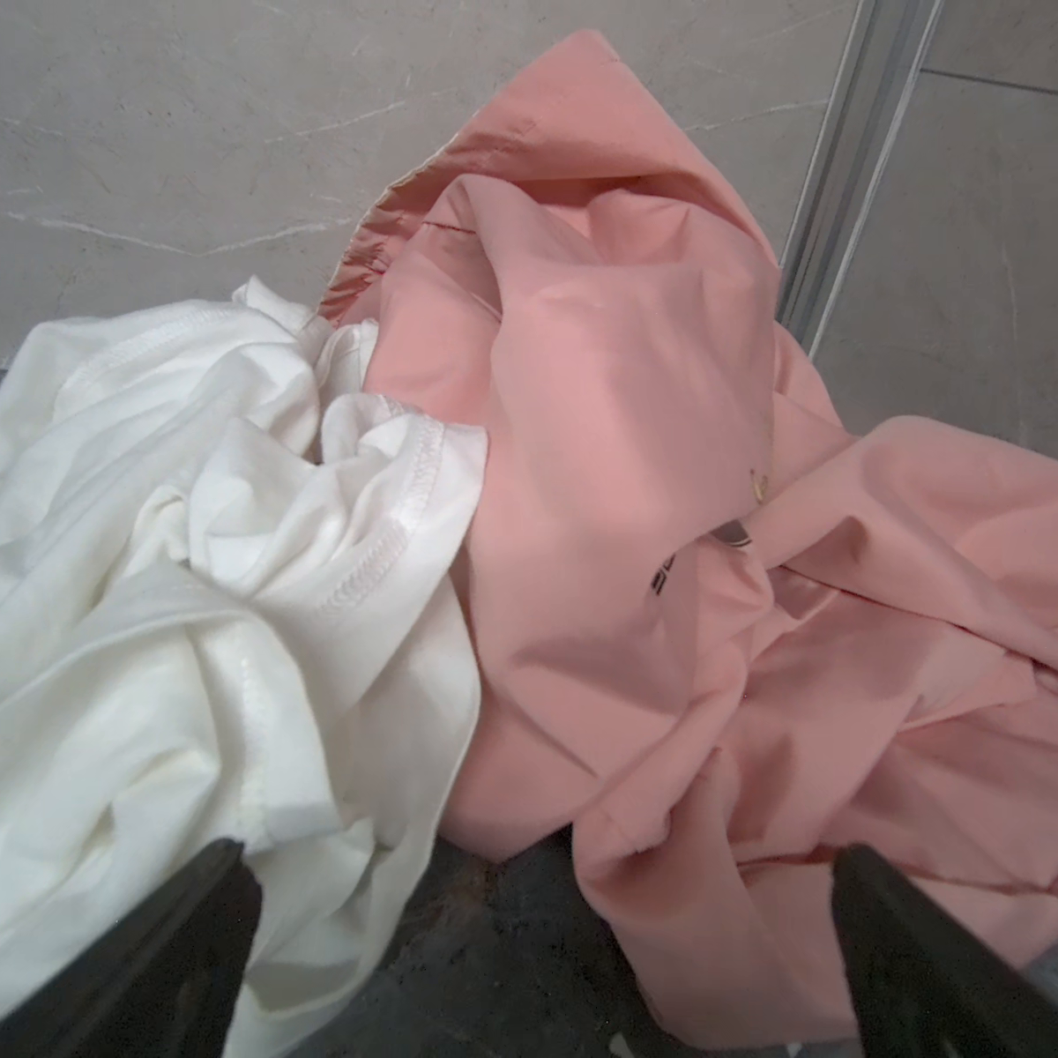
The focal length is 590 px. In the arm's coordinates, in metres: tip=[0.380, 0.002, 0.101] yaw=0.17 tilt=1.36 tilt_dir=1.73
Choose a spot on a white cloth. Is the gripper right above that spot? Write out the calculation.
White cloth: pixel (145, 597)
Going straight down, the gripper lands at: (513, 1039)
Offset right in the image ≈ -0.083 m
Offset up in the image ≈ 0.047 m
Image right, in the arm's axes = (cos(yaw), sin(yaw)) = (cos(0.17), sin(0.17)) = (0.986, 0.169)
Image up, in the arm's axes = (-sin(yaw), cos(yaw)) = (-0.169, 0.986)
Move = offset right × image right + offset up × image up = -0.083 × (0.986, 0.169) + 0.047 × (-0.169, 0.986) = (-0.090, 0.032) m
Target = tip + move = (0.380, 0.002) + (-0.090, 0.032) = (0.290, 0.034) m
Distance to move = √((-0.090)² + 0.032²) = 0.096 m
Lined up (within 0.02 m)? 0.096 ≥ 0.02, so no
